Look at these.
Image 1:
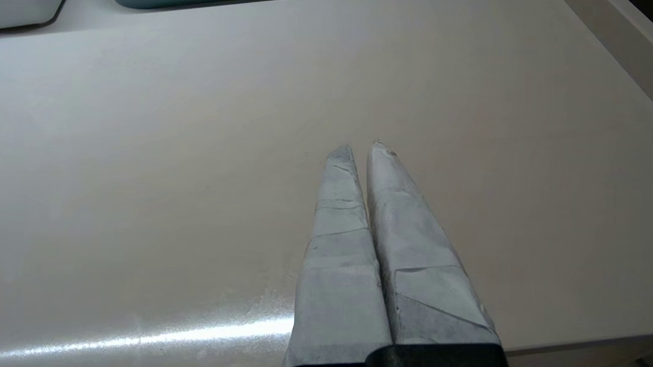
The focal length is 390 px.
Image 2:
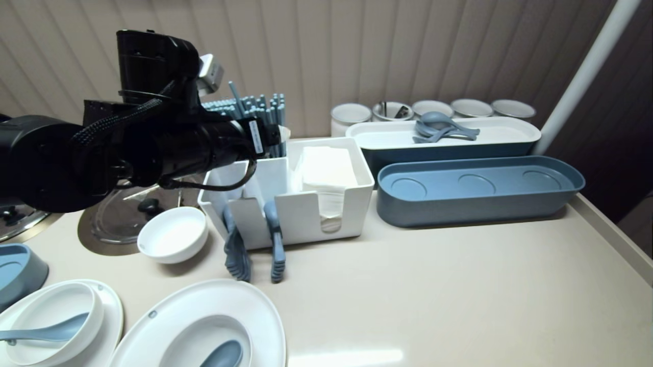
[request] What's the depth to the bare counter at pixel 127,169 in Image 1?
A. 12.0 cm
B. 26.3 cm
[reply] B.
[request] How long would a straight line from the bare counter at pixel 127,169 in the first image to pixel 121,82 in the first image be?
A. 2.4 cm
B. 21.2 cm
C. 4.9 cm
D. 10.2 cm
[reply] D.
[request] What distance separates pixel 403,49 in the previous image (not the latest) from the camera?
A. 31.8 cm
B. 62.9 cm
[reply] A.
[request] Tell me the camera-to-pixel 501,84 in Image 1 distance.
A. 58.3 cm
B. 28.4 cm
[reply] B.
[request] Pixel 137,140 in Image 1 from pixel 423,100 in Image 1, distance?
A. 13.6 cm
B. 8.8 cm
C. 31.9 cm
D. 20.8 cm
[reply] D.
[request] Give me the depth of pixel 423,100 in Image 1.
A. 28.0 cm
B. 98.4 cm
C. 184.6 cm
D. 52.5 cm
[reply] A.
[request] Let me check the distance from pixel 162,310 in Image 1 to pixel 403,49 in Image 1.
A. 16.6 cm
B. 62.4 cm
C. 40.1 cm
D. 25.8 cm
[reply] D.
